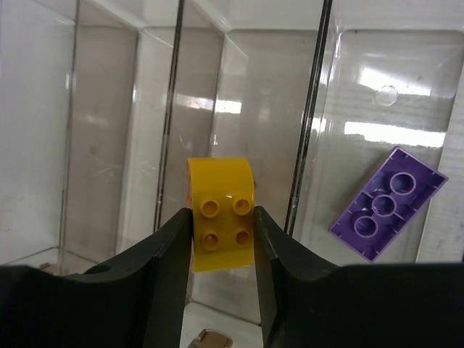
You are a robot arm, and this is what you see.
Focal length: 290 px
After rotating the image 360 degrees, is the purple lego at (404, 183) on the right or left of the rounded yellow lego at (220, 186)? Right.
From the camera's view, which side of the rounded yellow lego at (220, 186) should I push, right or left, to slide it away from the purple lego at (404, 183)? Right.
